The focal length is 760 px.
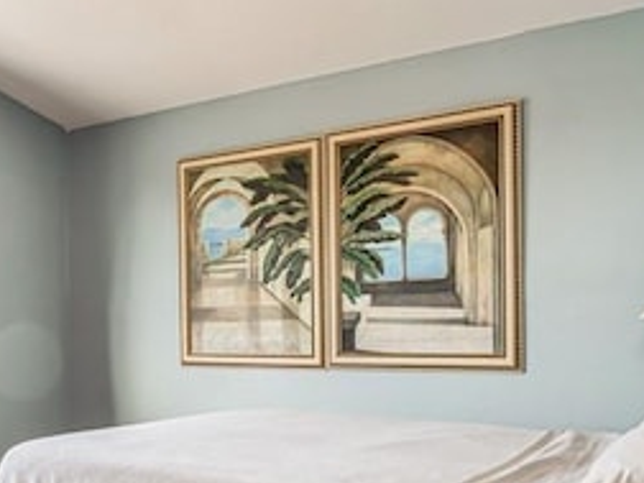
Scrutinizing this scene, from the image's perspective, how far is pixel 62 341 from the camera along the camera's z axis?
4880mm

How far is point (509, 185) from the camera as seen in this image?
371cm

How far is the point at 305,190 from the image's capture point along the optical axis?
4183 mm

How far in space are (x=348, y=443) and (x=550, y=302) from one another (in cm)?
147

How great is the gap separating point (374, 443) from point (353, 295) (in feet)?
4.98

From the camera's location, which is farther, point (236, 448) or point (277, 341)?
point (277, 341)

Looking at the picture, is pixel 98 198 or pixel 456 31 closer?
pixel 456 31

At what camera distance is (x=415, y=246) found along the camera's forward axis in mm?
3875

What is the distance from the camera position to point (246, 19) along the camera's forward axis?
12.3ft

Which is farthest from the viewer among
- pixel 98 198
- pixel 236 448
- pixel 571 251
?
pixel 98 198

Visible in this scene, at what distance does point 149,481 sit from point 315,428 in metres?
1.03

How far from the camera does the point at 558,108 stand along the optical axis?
12.1ft

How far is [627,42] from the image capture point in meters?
3.58

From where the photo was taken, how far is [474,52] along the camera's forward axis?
3.86 meters

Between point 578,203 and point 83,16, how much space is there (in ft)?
8.13

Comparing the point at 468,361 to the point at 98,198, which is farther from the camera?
the point at 98,198

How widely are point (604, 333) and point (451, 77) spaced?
137 cm

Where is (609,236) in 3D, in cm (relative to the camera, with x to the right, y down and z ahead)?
(118, 0, 355)

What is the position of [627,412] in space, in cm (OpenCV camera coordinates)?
(125, 74, 346)

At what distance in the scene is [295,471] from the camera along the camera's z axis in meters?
1.99

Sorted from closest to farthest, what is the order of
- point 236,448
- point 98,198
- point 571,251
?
1. point 236,448
2. point 571,251
3. point 98,198

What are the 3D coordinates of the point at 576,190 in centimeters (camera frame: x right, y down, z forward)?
(107, -20, 362)

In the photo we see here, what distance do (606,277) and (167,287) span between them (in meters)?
2.39
